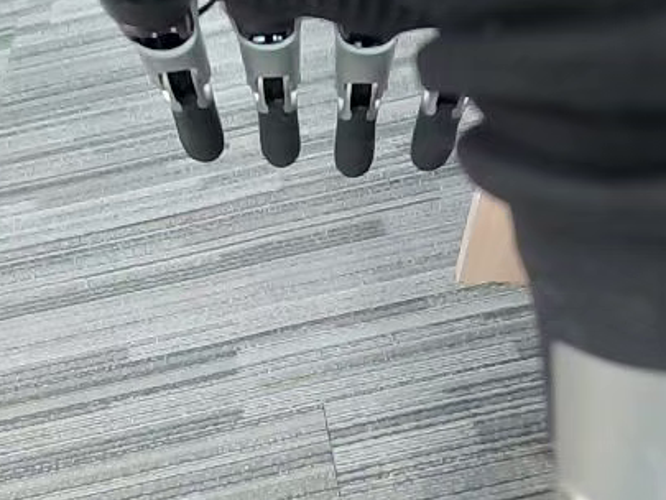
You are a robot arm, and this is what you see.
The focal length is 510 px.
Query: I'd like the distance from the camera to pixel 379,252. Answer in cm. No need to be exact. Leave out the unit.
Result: 52
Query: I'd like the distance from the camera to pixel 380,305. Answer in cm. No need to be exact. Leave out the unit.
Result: 49
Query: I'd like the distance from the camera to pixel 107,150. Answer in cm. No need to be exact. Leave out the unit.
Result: 63
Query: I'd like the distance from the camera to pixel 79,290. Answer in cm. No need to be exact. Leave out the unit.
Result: 52
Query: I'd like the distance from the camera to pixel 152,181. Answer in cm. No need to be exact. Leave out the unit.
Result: 59
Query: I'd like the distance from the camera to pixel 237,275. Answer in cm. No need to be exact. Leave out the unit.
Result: 52
